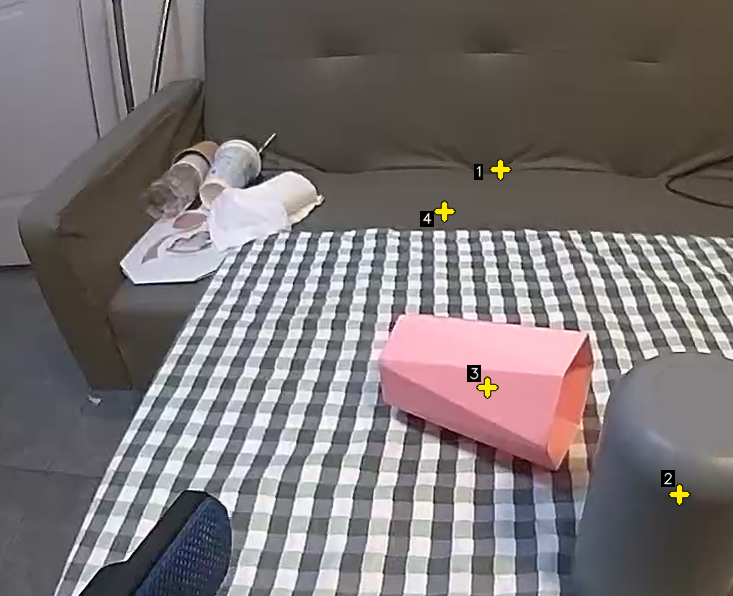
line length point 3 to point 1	96 cm
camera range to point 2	16 cm
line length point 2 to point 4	88 cm
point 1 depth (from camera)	118 cm
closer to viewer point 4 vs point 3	point 3
